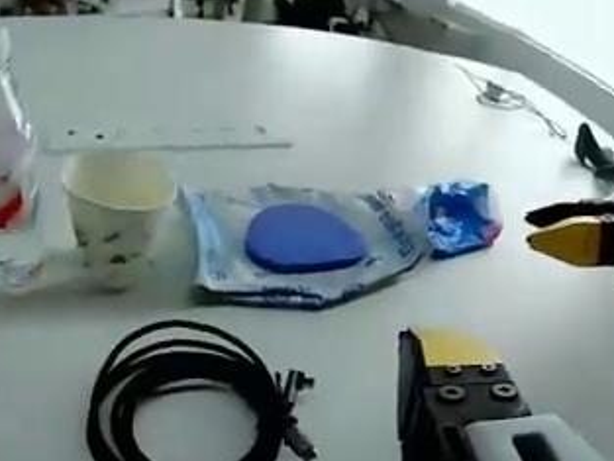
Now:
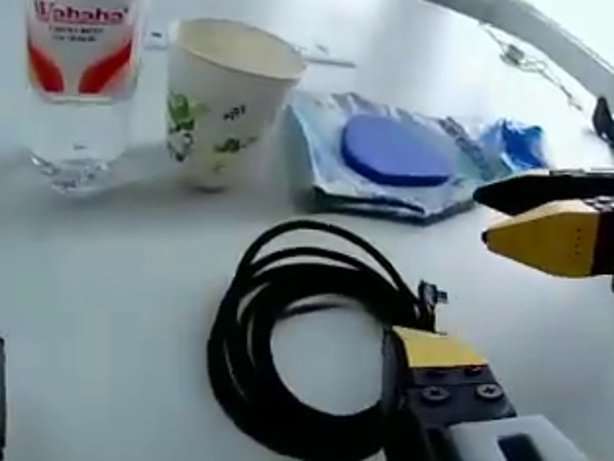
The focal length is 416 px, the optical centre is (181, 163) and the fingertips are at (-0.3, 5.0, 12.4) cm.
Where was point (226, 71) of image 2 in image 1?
[100, 208]
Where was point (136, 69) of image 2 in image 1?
[33, 206]
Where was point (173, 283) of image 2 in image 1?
[73, 366]
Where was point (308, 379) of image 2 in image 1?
[170, 447]
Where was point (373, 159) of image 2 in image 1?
[274, 251]
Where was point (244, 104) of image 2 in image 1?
[119, 231]
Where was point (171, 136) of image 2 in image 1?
[78, 248]
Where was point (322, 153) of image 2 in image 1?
[220, 250]
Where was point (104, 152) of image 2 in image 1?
[30, 260]
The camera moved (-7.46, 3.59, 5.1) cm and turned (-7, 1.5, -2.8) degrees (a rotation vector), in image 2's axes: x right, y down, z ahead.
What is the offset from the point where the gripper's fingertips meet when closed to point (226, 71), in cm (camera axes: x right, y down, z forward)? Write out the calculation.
In image 1: (100, 208)
Lens distortion: small
Without the rotation = (100, 208) rotated by (7, -1.5, 2.8) degrees = (88, 153)
Shift in x = 88 - 226 = -138 px
Pixels from centre = 88 - 181 = -93 px
Depth = (focal length * move right - pixels from centre * move ahead) / shift = (416 * (-7.46) - (-93) * 5.1) / (-138) = (-3103.36 - (-474.3)) / (-138) = -2629.06 / (-138) = 19.1 cm
Right of the camera = (x - centre x) * depth / focal length = (226 - 181) * 19.1 / 416 = 2.1 cm
Down from the camera = (y - centre y) * depth / focal length = (71 - 163) * 19.1 / 416 = -4.2 cm
Offset = (right, down, depth) - fingertips = (2.1, -4.2, 19.1) - (-0.3, 5.0, 12.4) = (2.4, -9.2, 6.7) cm
Would the fingertips close on that exact spot? no
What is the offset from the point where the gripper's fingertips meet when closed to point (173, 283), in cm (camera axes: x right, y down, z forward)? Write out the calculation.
In image 1: (73, 366)
Lens distortion: too large to triangulate
Estimated depth ~ 18.6 cm
Right of the camera = (x - centre x) * depth / focal length = (173 - 181) * 18.6 / 416 = -0.4 cm
Down from the camera = (y - centre y) * depth / focal length = (283 - 163) * 18.6 / 416 = 5.4 cm
Offset = (right, down, depth) - fingertips = (-0.4, 5.4, 18.6) - (-0.3, 5.0, 12.4) = (-0.1, 0.4, 6.2) cm
Would the fingertips close on that exact spot? no
